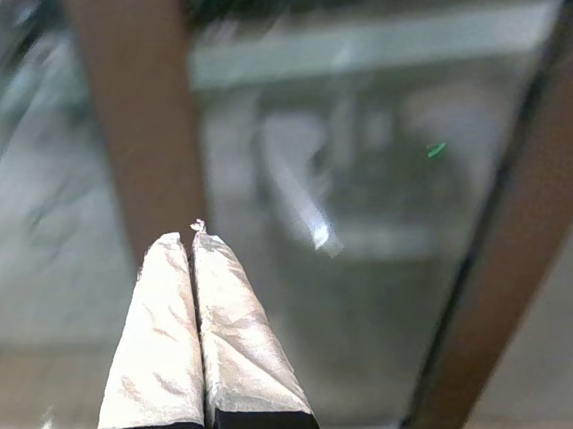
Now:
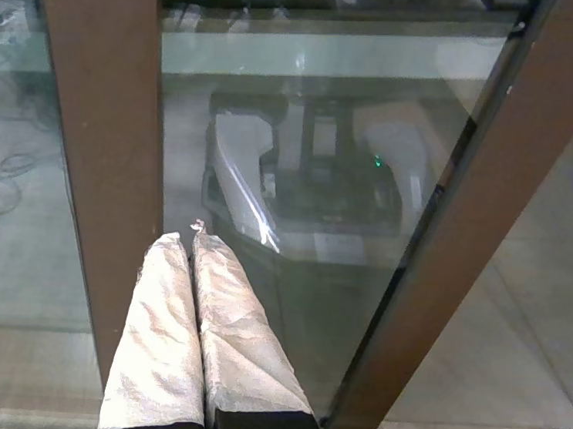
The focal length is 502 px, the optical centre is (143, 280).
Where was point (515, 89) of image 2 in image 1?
out of view
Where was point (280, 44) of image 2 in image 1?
[323, 42]
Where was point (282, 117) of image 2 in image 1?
[330, 115]
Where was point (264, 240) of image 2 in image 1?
[322, 241]
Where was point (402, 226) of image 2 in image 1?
[467, 213]
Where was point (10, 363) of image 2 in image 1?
[81, 383]
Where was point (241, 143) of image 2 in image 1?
[291, 146]
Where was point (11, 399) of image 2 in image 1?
[86, 418]
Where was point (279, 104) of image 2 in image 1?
[326, 102]
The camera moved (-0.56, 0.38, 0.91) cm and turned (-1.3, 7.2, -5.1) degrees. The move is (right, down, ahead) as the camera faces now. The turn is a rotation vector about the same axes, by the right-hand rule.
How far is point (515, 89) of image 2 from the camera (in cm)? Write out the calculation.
Same point in image 1: out of view, so can't triangulate
Depth by eye ≈ 44.6 cm
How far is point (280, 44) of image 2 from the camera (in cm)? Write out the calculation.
Same point in image 1: (323, 42)
Lens distortion: small
Corrected for the turn = (323, 42) rotated by (1.3, -7.2, 5.1) degrees = (276, 51)
Parallax in y = 51 - 44 = 7 px, too small to triangulate
Depth by eye ≈ 44.2 cm
